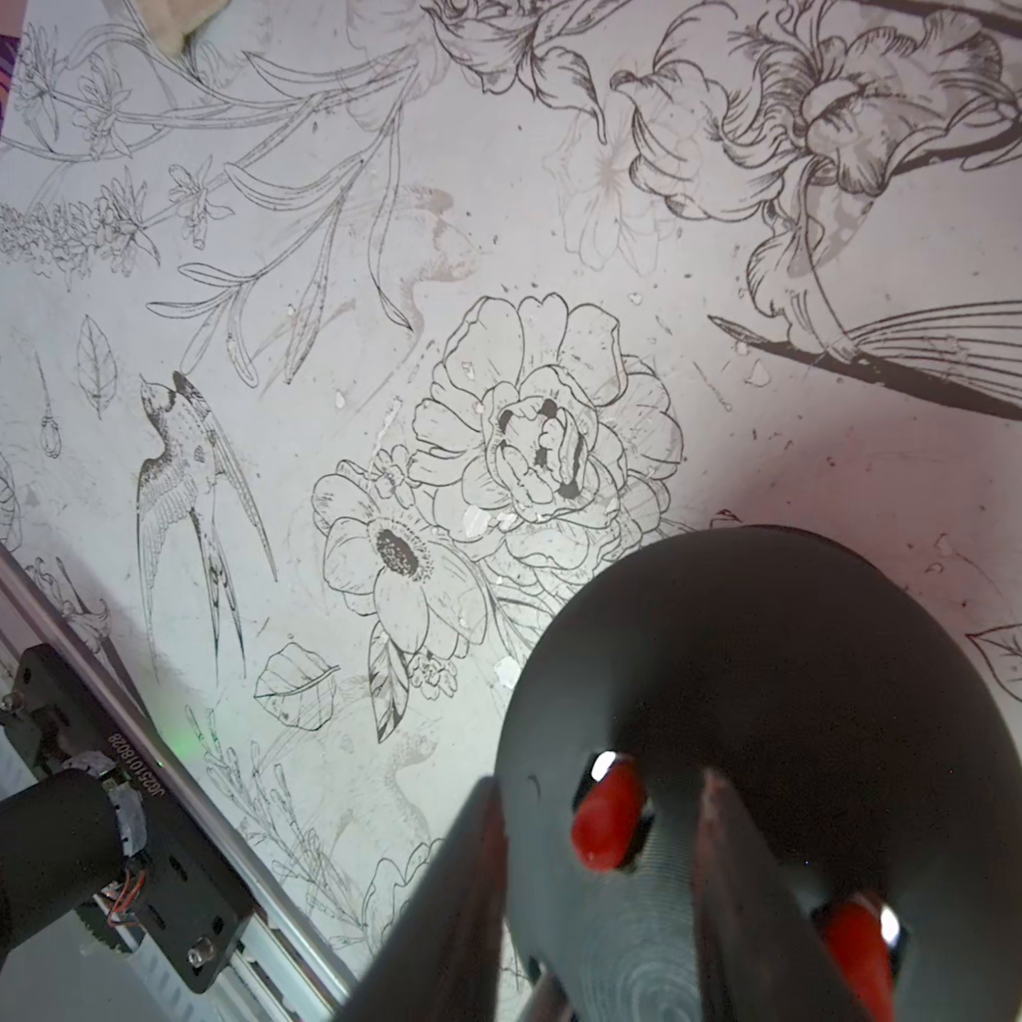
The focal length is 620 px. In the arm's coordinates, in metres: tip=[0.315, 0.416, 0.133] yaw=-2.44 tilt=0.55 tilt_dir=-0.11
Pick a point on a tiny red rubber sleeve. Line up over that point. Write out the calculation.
Tiny red rubber sleeve: pixel (607, 821)
Spot straight below the gripper: (600, 814)
Offset right in the picture ≈ 0.003 m
Offset up in the picture ≈ 0.002 m
Picture right, in the arm's axes = (cos(yaw), sin(yaw)) = (cos(-2.44), sin(-2.44)) = (-0.764, -0.645)
Picture up, in the arm's axes = (-sin(yaw), cos(yaw)) = (0.645, -0.764)
Move = offset right * picture right + offset up * picture up = 0.003 * (-0.764, -0.645) + 0.002 * (0.645, -0.764) = (-0.001, -0.003) m
Goal = tip + move = (0.315, 0.416) + (-0.001, -0.003) = (0.314, 0.413) m
Length of the move = sqrt((-0.001)^2 + (-0.003)^2) = 0.003 m
Lined up already (within 0.02 m)? 0.003 < 0.02, so yes
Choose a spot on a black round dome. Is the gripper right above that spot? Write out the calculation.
Black round dome: pixel (828, 664)
Spot straight below the gripper: (600, 814)
Offset right in the picture ≈ 0.031 m
Offset up in the picture ≈ 0.016 m
Picture right, in the arm's axes = (cos(yaw), sin(yaw)) = (cos(-2.44), sin(-2.44)) = (-0.764, -0.645)
Picture up, in the arm's axes = (-sin(yaw), cos(yaw)) = (0.645, -0.764)
Move = offset right * picture right + offset up * picture up = 0.031 * (-0.764, -0.645) + 0.016 * (0.645, -0.764) = (-0.013, -0.032) m
Goal = tip + move = (0.315, 0.416) + (-0.013, -0.032) = (0.302, 0.384) m
Length of the move = sqrt((-0.013)^2 + (-0.032)^2) = 0.035 m
Lined up (within 0.02 m)? 0.035 >= 0.02, so no
